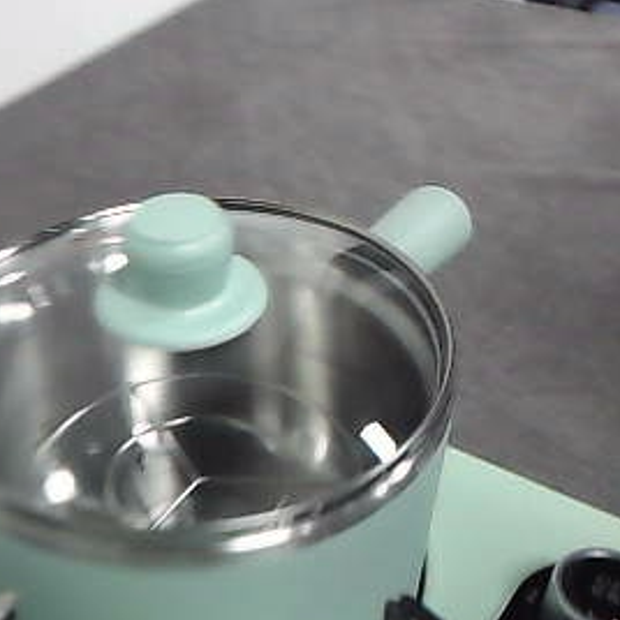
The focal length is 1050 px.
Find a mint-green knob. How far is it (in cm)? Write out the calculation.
Location: (188, 294)
Edge pixels: (125, 251), (263, 310)
Apparent span = √((263 − 125)² + (310 − 251)²) = 150 px
Real span ≈ 4.2 cm
Distance from the camera = focal length × real span / apparent span = 1050 × 4.2 / 150 = 29.4 cm
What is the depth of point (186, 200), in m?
0.293
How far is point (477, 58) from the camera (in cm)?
79.0
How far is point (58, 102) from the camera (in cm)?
76.9
